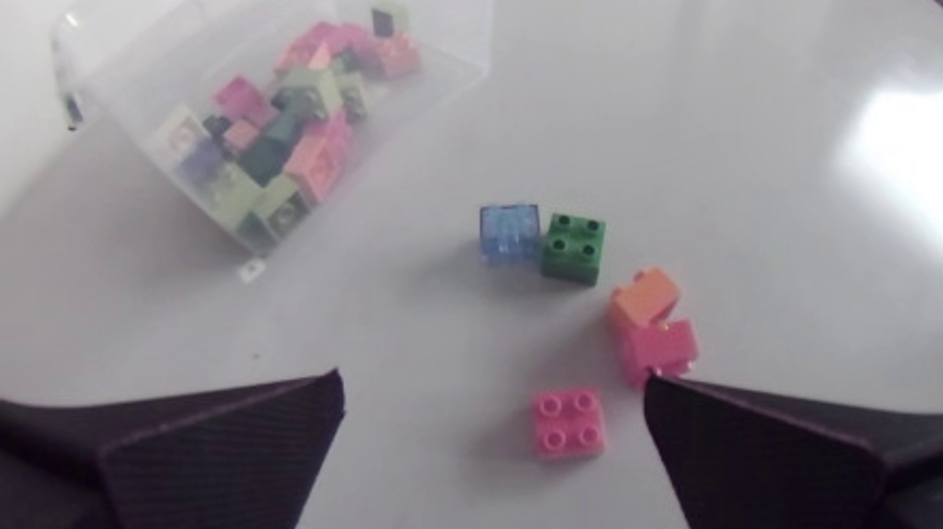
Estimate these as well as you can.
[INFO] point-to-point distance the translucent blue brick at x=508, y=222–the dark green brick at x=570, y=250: 3.6 centimetres
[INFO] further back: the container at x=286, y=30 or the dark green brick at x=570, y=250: The dark green brick
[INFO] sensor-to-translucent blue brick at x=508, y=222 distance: 25.7 centimetres
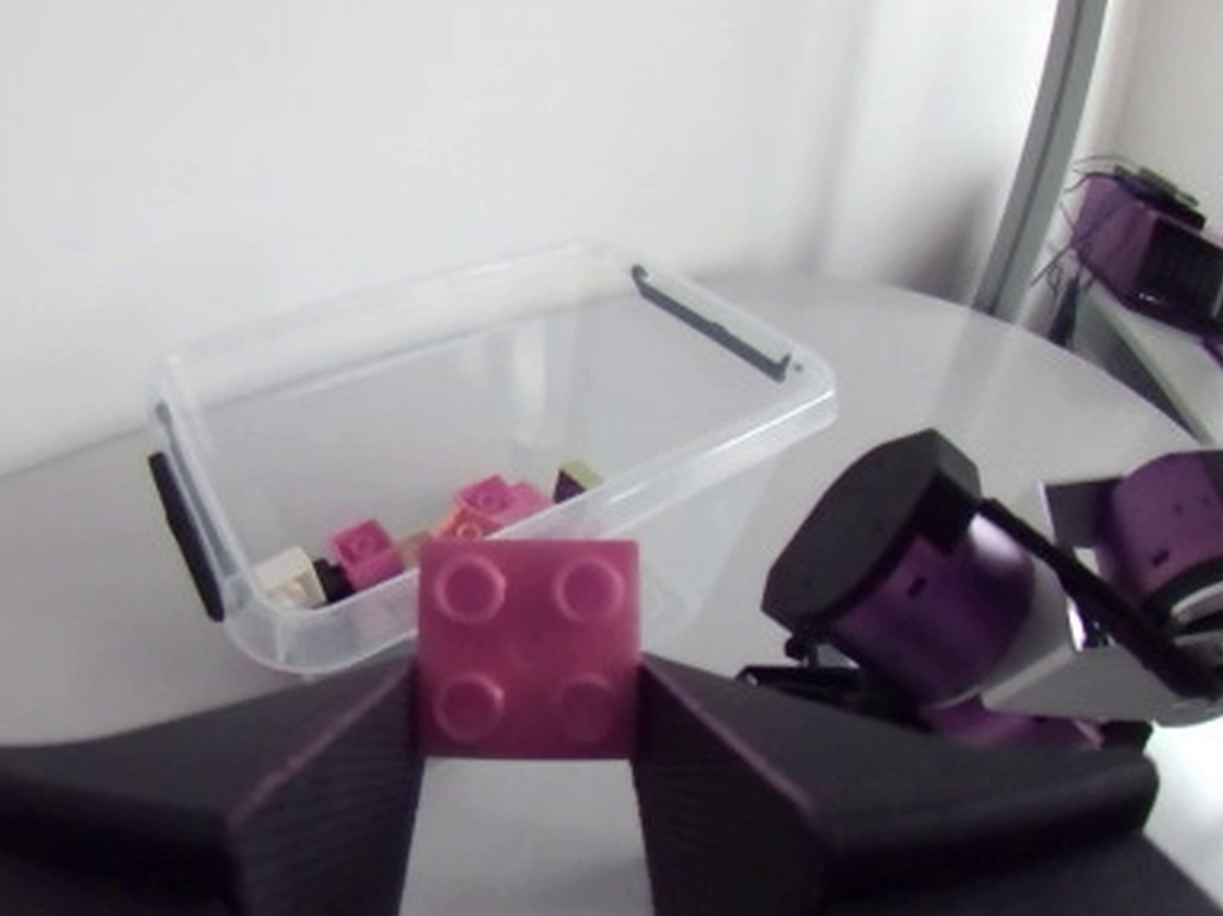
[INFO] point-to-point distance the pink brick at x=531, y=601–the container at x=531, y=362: 35.0 centimetres
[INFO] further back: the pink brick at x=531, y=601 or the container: The container
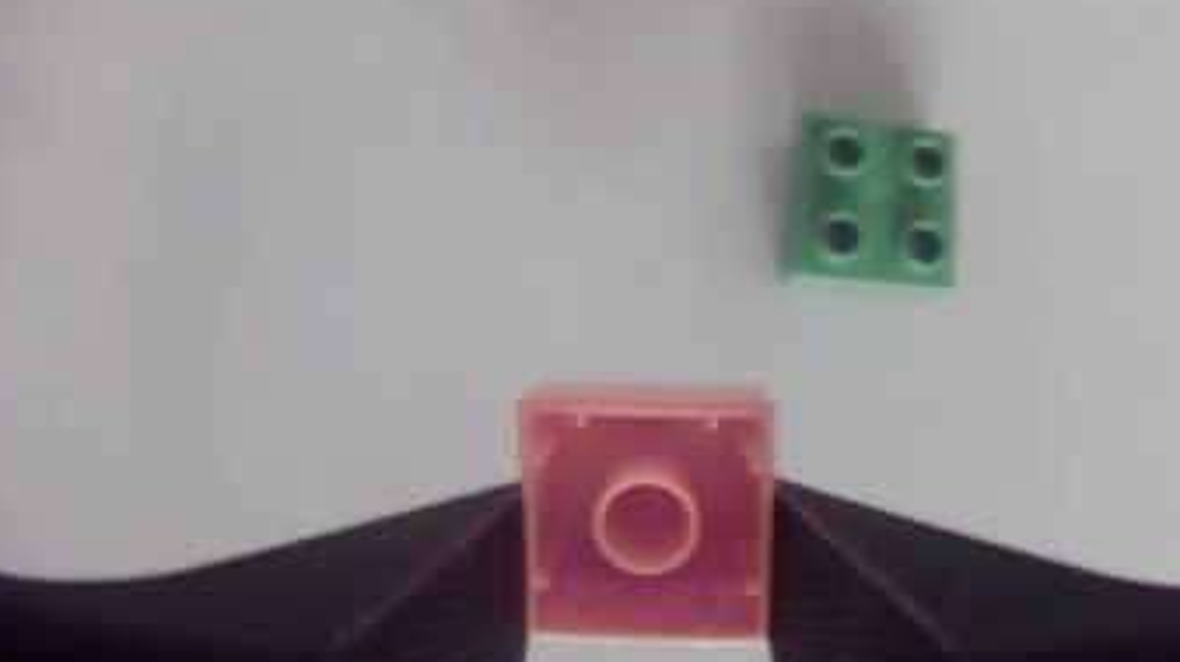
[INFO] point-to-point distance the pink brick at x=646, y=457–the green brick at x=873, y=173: 7.9 centimetres
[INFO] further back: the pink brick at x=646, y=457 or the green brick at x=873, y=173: The green brick
